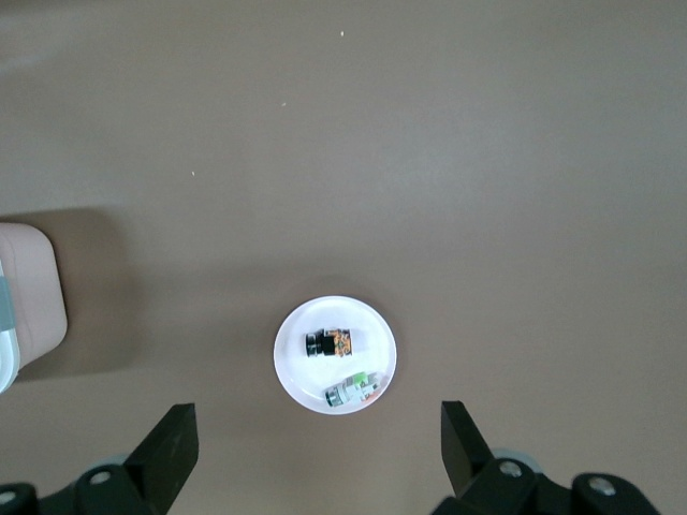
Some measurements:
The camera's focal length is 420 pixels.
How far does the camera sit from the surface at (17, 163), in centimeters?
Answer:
61.7 cm
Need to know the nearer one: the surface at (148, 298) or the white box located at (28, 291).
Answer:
the white box located at (28, 291)
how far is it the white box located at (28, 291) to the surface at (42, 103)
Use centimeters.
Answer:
28.1 cm
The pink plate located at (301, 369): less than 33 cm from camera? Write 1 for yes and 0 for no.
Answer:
0
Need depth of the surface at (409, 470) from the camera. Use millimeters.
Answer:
660 mm
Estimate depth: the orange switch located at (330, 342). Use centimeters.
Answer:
60.8 cm
